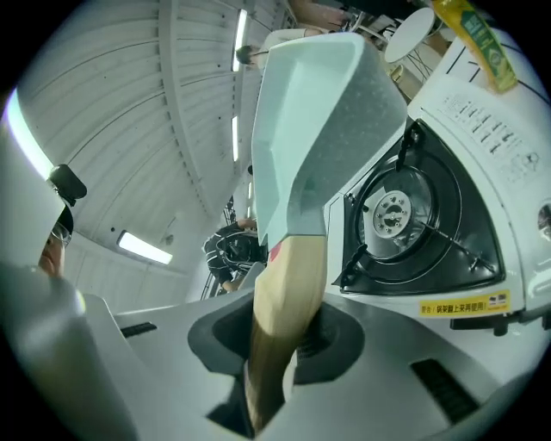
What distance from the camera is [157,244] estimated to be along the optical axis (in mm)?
2088

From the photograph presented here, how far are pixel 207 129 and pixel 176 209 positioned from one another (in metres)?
1.975

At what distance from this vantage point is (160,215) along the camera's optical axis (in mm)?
2015

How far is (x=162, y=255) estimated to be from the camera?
179.7 cm

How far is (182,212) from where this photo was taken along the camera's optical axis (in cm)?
269.5

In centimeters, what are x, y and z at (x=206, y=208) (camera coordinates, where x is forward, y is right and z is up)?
(378.9, -227.7, 39.9)

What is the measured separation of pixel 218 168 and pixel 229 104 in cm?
190.5

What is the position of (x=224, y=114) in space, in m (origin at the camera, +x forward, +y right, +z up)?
(2.755, -1.452, 2.887)

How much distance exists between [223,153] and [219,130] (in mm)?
801

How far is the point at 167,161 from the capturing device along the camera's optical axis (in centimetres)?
176.1

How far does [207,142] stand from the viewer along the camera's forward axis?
8.829ft

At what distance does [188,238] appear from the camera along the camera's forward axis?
3.283 meters

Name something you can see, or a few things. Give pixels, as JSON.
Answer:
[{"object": "pan", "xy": [318, 111]}, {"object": "handle", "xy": [289, 285]}, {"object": "burner", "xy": [405, 215]}]

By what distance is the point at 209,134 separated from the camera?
2620mm

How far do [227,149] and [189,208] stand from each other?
7.528 feet
